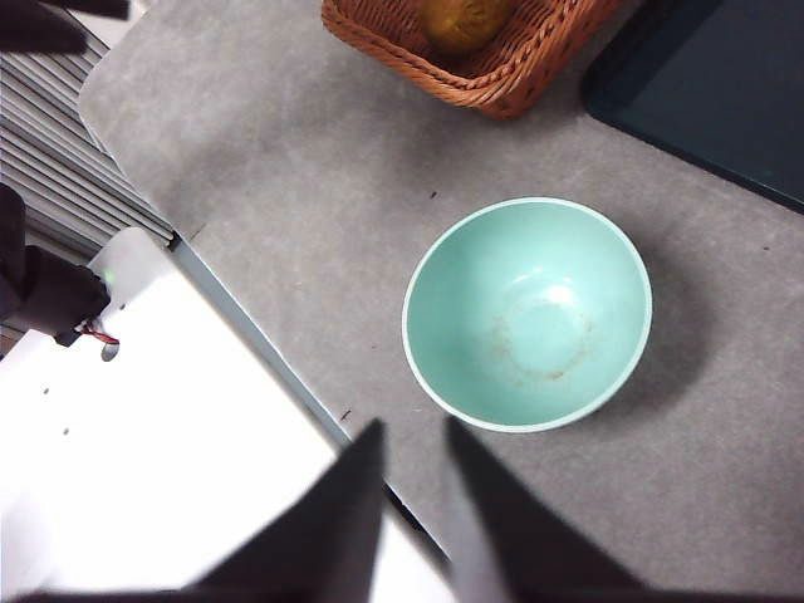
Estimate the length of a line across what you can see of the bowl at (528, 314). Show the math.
Actual span ~ 12.3 cm
Edges: (402, 315), (652, 315)
Span in pixels = 652 - 402 = 250 px
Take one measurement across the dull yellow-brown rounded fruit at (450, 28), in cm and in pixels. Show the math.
Actual span ~ 5.5 cm
Edges: (421, 28), (501, 28)
Span in pixels = 501 - 421 = 80 px
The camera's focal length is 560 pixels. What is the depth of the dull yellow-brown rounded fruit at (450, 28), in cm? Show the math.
Depth = focal length * actual span / span in pixels = 560 * 5.5 / 80 = 38.5 cm
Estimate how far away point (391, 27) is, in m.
0.443
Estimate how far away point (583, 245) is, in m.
0.306
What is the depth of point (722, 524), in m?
0.254
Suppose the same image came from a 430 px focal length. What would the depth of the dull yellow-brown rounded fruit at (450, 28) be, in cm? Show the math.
Depth = focal length * actual span / span in pixels = 430 * 5.5 / 80 = 29.6 cm
